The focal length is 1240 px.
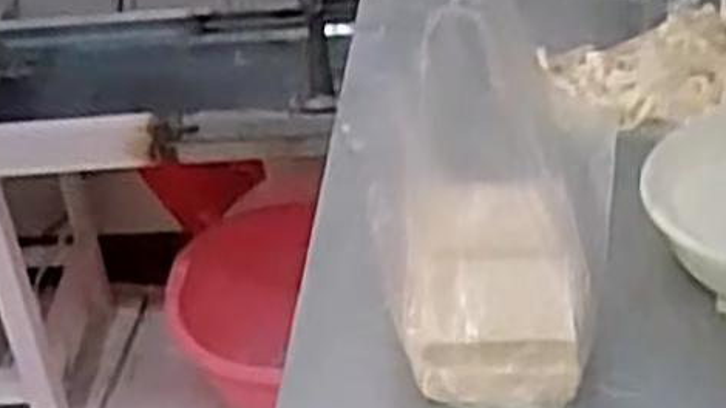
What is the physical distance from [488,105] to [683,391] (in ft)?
0.728

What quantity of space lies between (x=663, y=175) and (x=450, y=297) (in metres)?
0.230

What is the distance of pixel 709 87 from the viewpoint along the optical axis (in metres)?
1.041

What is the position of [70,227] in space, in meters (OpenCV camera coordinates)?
(-0.512, 0.042, 2.187)

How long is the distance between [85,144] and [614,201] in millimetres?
913

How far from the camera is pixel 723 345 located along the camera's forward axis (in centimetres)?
81.9

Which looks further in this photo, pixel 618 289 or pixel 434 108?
pixel 618 289

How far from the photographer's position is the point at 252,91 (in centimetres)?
194.6

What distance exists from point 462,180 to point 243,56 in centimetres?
115.6

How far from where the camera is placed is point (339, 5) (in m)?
1.842

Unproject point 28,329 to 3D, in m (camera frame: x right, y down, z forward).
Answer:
(-0.501, 0.189, 1.873)

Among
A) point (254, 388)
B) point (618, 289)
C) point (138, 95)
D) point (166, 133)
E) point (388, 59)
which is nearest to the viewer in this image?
point (618, 289)

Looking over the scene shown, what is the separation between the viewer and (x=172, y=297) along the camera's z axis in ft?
7.544

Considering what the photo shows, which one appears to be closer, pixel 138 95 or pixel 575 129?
pixel 575 129

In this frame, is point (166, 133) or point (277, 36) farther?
point (277, 36)

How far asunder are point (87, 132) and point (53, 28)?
1.079 ft

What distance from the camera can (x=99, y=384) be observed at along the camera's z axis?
7.156 ft

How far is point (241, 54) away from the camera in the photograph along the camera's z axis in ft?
6.354

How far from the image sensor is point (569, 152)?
838mm

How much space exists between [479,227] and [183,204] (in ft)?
4.424

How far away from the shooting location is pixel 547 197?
85.0cm

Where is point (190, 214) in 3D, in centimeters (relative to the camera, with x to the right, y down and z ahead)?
(-29.7, 1.7, 214.8)

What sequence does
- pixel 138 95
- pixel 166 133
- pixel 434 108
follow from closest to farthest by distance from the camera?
pixel 434 108
pixel 166 133
pixel 138 95
